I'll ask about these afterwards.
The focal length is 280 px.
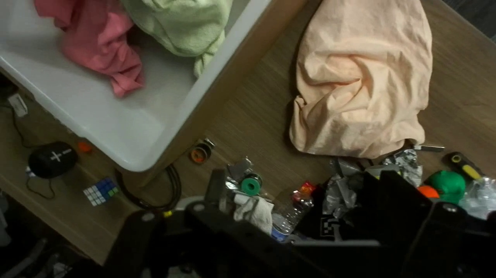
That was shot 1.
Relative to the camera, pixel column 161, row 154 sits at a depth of 35.8 cm.
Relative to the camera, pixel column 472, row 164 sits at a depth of 59.5 cm.
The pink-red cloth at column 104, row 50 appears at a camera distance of 37.0 cm.
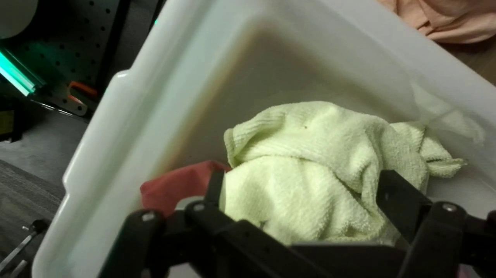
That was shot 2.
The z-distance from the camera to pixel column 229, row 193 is 18.4 cm.
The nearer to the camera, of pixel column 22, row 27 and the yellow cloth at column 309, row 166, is the yellow cloth at column 309, row 166.
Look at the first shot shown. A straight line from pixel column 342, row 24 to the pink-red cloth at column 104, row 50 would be 42.9 cm long.
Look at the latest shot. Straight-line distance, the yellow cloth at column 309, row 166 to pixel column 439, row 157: 11.7 cm.
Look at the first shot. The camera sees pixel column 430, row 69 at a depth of 53.7 cm.
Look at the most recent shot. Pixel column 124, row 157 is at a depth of 17.3 cm.
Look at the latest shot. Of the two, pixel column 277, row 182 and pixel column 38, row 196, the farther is pixel column 38, row 196.
